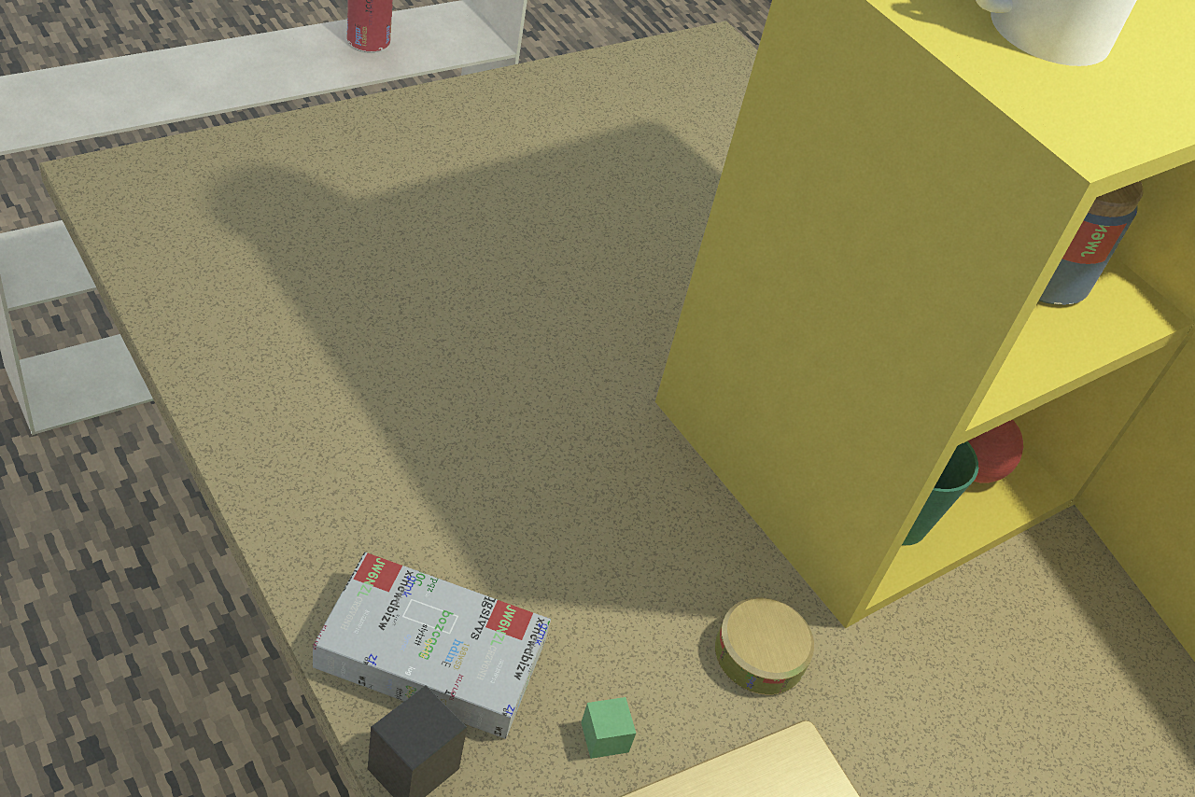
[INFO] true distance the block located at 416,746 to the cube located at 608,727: 6.6 in
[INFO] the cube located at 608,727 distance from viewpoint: 43.5 in
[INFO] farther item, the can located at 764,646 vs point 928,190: the can located at 764,646
